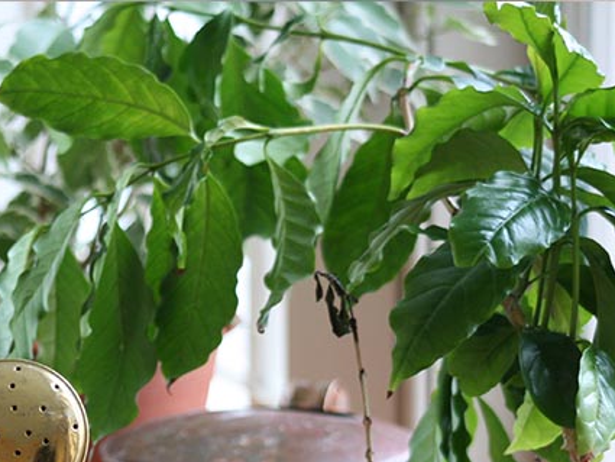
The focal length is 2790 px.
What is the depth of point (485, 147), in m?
1.42
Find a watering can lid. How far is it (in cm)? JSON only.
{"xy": [256, 449], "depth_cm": 165.1}
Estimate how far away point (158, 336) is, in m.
1.50
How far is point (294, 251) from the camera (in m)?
1.49
